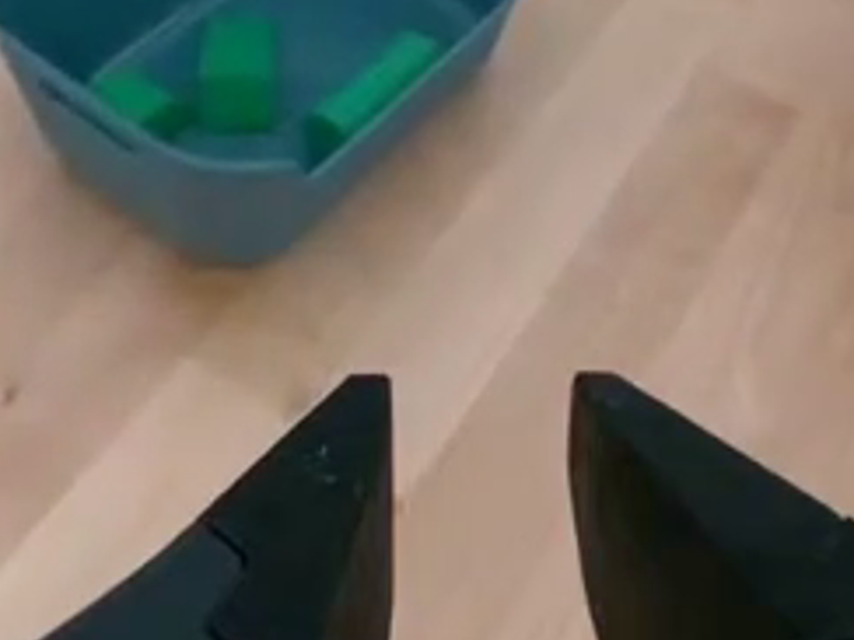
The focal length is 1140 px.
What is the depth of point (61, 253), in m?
0.421
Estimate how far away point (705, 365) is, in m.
0.412
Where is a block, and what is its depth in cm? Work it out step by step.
Pixel: (393, 71)
Endpoints: (306, 148), (429, 39)
Size in the image = √((429 − 306)² + (148 − 39)²) = 164 px
Real size ≈ 6.8 cm
Depth = focal length × real size / size in the image = 1140 × 6.8 / 164 = 47.3 cm
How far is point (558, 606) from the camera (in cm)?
35.6
